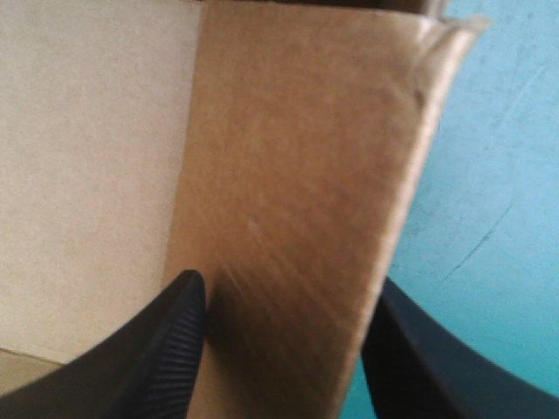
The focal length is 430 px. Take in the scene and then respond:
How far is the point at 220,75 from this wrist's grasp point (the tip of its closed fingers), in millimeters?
76

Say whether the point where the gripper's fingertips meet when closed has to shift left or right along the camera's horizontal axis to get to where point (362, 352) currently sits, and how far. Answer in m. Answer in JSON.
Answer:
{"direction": "right", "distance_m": 0.021}

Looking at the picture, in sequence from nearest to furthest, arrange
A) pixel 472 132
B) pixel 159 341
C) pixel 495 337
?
pixel 159 341 < pixel 472 132 < pixel 495 337

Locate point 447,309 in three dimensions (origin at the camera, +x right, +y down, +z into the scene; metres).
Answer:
(0.071, 0.051, 0.183)

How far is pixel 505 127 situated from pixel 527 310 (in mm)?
77

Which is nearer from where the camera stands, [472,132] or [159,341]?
[159,341]

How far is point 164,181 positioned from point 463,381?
0.453ft

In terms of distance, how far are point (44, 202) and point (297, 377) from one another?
5.56 inches

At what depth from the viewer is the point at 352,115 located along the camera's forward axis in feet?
0.292

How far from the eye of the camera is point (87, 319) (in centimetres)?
20.1

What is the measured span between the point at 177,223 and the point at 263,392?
0.272 ft

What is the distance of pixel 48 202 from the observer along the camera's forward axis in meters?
0.187

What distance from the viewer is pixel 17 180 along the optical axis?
186 millimetres

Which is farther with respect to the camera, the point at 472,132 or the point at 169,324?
the point at 472,132

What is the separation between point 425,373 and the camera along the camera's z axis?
7.5 cm

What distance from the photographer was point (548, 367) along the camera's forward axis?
0.185 meters

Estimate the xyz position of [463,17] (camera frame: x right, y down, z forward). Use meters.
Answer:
(0.063, -0.059, 0.149)

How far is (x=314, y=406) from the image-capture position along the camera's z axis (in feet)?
0.319

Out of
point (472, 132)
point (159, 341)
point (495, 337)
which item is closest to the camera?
point (159, 341)

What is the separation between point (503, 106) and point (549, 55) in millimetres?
22

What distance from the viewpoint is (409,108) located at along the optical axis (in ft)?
0.263

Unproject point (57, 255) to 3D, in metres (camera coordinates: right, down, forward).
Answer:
(-0.098, 0.029, 0.194)

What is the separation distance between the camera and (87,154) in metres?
0.180

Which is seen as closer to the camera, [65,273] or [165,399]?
[165,399]

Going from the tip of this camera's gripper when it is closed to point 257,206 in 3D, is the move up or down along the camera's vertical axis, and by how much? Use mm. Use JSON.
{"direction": "up", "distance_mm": 27}

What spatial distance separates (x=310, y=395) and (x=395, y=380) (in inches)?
0.76

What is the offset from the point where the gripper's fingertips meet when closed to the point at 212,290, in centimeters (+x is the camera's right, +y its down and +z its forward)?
(-2.2, 0.0, 1.5)
